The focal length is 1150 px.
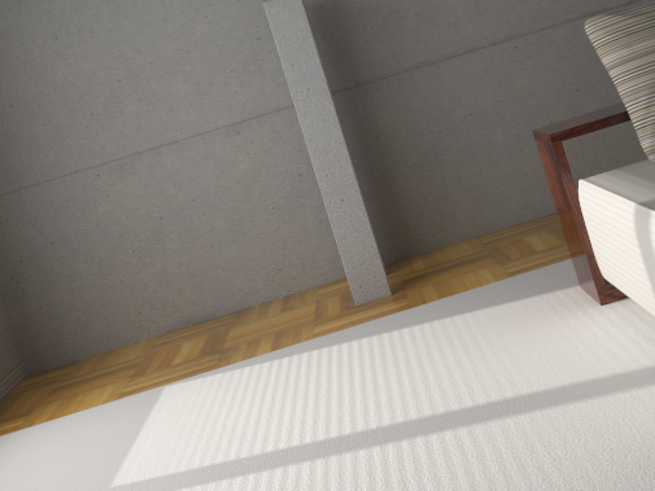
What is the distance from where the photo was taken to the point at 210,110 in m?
6.93

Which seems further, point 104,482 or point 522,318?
point 522,318

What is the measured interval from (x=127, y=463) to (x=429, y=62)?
3270 millimetres

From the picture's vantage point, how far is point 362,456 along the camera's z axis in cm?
383

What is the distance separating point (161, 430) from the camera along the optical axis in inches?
194

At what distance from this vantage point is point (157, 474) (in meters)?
4.35

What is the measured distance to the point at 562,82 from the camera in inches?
271

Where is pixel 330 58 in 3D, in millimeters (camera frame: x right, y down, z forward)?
(14, -1125, 6878)

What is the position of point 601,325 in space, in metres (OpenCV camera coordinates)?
(1.03, 0.30, 4.39)

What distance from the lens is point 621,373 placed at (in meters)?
3.79

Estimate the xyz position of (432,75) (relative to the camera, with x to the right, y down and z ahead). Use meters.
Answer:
(0.64, -1.02, 6.89)

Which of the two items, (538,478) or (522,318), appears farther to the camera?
(522,318)

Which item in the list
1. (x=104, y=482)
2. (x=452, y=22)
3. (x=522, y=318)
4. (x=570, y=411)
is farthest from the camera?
(x=452, y=22)

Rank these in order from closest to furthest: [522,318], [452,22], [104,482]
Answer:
1. [104,482]
2. [522,318]
3. [452,22]

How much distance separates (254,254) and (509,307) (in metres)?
2.33

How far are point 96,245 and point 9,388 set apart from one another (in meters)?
0.94

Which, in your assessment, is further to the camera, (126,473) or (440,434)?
(126,473)

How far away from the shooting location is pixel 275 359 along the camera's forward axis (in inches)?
218

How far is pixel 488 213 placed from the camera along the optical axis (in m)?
7.01

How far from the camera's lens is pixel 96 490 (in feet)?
14.5

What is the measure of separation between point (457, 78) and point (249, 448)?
329cm

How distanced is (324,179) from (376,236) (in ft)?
3.58

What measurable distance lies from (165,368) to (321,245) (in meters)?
1.37
